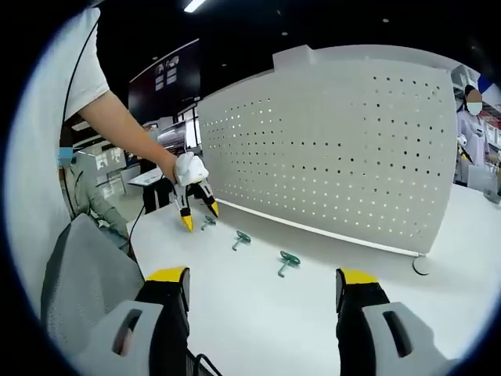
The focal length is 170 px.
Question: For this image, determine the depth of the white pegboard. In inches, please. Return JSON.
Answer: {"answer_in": 10.0}

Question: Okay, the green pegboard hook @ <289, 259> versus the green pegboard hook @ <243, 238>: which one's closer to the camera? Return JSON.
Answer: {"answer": "green pegboard hook @ <289, 259>"}

